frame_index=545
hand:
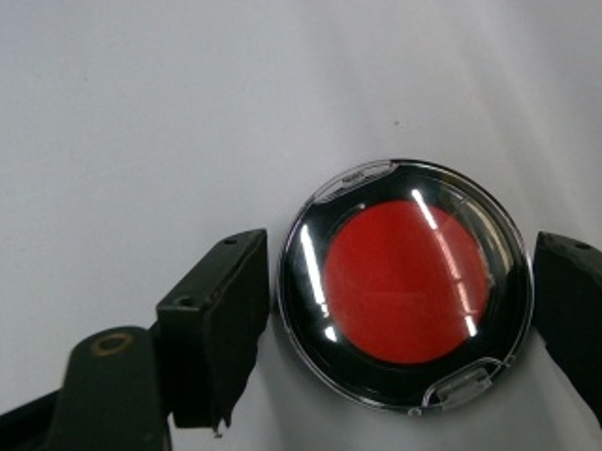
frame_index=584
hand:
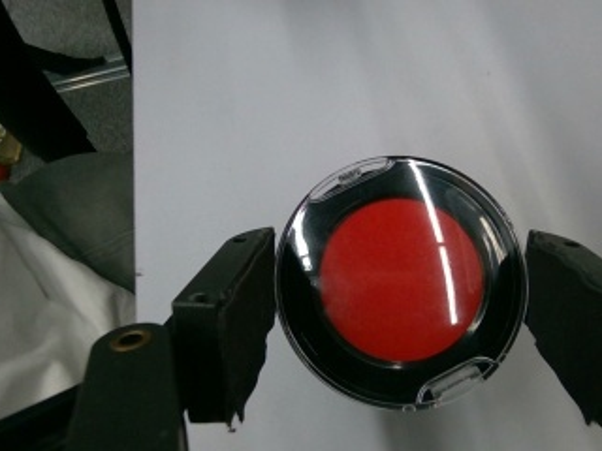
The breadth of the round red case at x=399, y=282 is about five centimetres.
